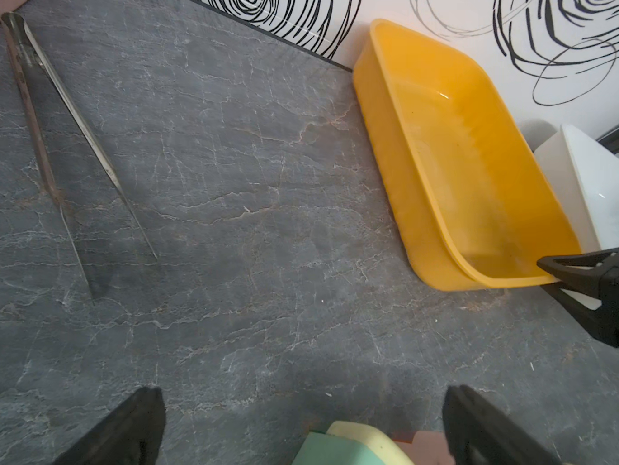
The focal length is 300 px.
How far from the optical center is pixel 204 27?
1.180 ft

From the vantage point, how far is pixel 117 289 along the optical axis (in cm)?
21.4

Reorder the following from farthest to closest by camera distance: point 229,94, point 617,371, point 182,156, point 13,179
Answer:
point 617,371, point 229,94, point 182,156, point 13,179

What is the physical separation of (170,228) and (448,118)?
1.553 ft

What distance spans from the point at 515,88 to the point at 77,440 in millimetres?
730

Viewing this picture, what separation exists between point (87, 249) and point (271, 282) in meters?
0.14

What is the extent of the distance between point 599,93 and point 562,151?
0.539 ft

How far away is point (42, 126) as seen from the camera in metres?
0.23

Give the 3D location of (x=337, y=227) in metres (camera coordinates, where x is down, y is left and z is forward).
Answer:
(-0.005, -0.029, 0.324)

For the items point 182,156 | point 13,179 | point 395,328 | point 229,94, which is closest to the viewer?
point 13,179

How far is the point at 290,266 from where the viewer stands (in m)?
0.28

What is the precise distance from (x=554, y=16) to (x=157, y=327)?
0.65 metres

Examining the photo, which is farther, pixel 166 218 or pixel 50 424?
pixel 166 218

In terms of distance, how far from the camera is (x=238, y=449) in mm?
208

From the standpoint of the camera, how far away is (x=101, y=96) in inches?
10.47

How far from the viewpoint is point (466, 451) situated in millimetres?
89

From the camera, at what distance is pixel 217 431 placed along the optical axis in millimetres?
207

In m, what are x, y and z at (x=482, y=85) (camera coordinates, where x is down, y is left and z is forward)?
(-0.224, -0.280, 0.497)

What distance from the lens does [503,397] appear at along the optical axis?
330mm

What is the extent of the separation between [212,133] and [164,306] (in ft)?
0.54

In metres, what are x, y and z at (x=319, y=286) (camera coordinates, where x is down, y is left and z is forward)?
(0.048, -0.009, 0.287)

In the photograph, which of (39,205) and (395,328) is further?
(395,328)

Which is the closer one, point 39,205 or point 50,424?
point 50,424
